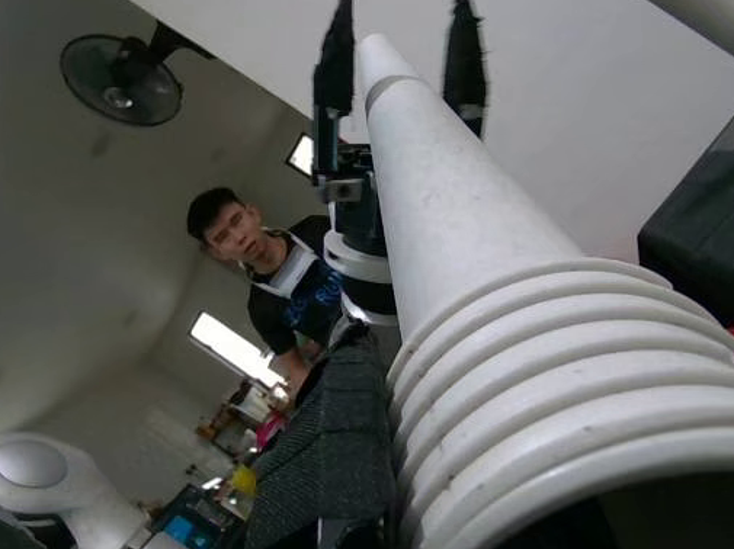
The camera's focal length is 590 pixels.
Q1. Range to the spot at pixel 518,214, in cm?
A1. approx. 12.5 centimeters

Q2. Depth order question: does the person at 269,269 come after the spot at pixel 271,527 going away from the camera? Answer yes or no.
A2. yes

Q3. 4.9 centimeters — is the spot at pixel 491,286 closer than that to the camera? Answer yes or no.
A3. no

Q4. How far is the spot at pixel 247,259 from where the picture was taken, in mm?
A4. approx. 1228 millimeters

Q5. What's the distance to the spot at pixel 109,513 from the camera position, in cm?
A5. approx. 33.4 centimeters

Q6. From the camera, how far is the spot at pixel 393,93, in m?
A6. approx. 0.243 meters

